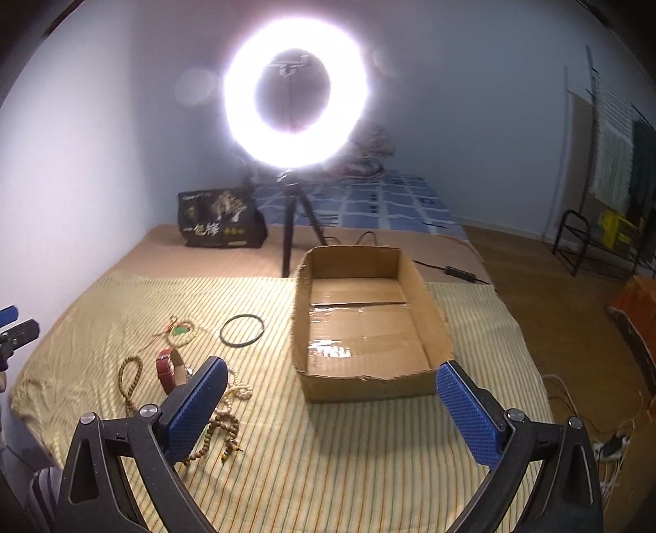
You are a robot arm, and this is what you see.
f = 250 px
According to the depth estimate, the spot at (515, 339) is 325 millimeters from the camera.
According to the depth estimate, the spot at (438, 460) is 197 millimeters from the camera.
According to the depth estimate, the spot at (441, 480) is 176 millimeters from the camera.
